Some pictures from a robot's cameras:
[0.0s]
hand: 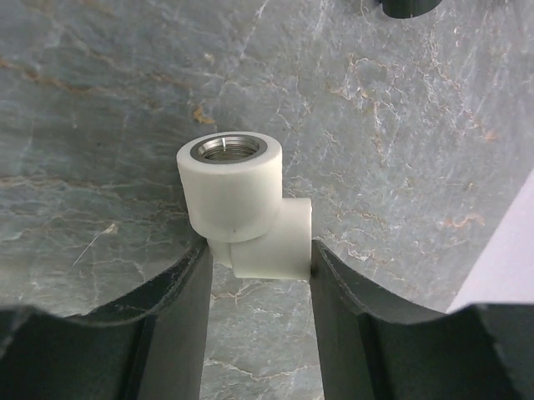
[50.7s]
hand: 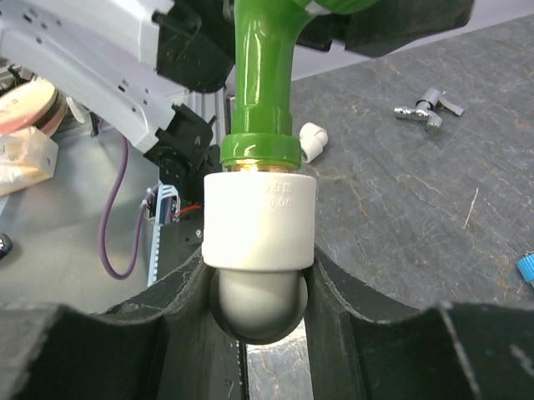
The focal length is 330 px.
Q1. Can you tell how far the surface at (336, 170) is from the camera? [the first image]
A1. I'd say 0.195 metres.

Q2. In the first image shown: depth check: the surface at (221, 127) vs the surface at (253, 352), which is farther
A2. The surface at (253, 352) is farther.

